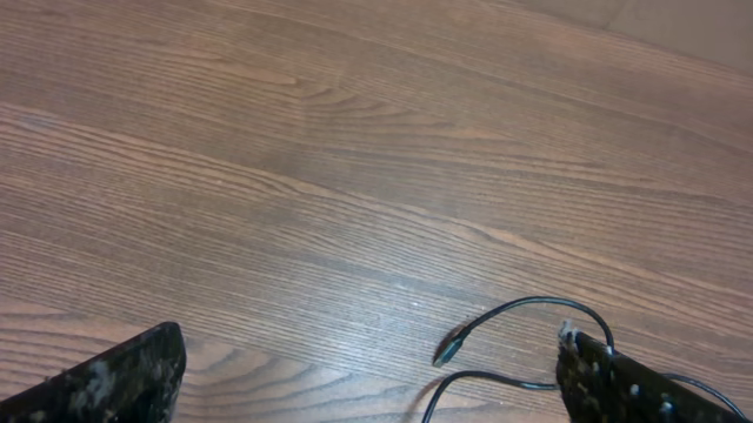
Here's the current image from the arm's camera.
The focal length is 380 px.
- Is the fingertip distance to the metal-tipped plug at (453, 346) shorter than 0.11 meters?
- no
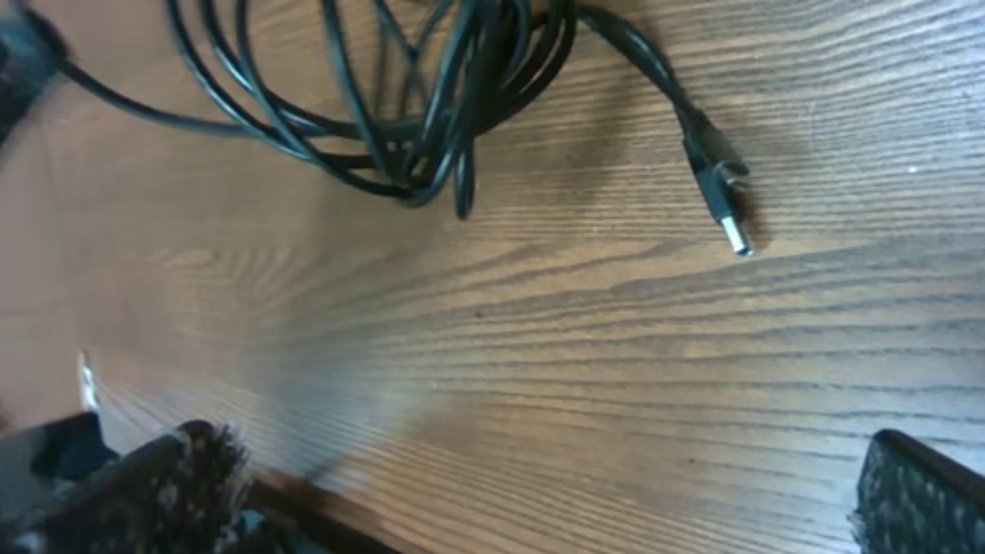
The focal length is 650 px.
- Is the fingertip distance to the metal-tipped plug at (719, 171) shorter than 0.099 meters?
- no
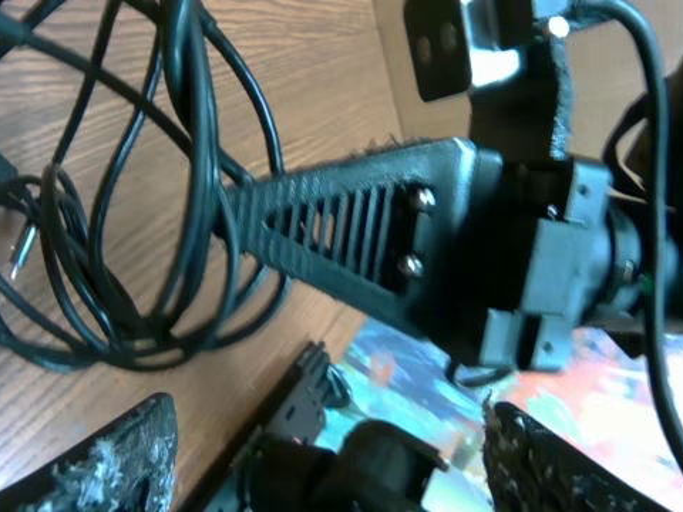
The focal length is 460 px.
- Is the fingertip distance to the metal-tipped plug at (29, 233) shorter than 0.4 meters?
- yes
